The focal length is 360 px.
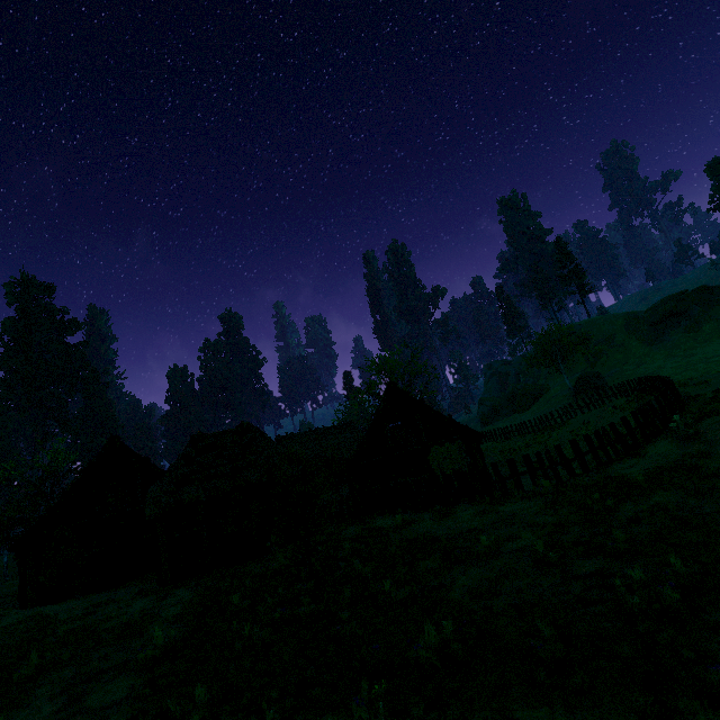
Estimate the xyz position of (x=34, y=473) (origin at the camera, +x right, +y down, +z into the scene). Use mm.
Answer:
(-59483, 20650, 65750)

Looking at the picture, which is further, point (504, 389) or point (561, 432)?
point (504, 389)

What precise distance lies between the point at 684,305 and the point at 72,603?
70596mm

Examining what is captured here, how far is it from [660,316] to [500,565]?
2428 inches

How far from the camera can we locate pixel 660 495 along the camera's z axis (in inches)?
356

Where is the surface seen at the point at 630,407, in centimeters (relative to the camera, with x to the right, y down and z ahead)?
(1655, 292, 2202)

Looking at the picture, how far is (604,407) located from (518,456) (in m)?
8.34

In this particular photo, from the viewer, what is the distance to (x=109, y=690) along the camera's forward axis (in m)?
6.64

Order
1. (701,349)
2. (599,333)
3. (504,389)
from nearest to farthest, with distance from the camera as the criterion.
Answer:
(701,349)
(599,333)
(504,389)

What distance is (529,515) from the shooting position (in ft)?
34.0

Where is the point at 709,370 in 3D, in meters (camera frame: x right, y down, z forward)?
(34.72, 1.06, 35.78)

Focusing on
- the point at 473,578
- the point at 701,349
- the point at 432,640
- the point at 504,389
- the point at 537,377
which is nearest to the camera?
the point at 432,640

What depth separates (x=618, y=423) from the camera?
2206 cm

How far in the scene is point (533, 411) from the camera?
55.1m

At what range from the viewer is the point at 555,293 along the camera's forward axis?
75.2 m

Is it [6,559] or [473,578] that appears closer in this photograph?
[473,578]

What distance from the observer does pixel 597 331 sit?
58.8 m

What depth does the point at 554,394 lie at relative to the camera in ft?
180

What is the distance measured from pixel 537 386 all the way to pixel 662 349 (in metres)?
18.0

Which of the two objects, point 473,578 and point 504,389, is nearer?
point 473,578

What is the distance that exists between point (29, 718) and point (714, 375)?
3024 cm

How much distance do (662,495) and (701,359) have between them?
1705 inches

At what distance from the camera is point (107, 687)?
6746 millimetres
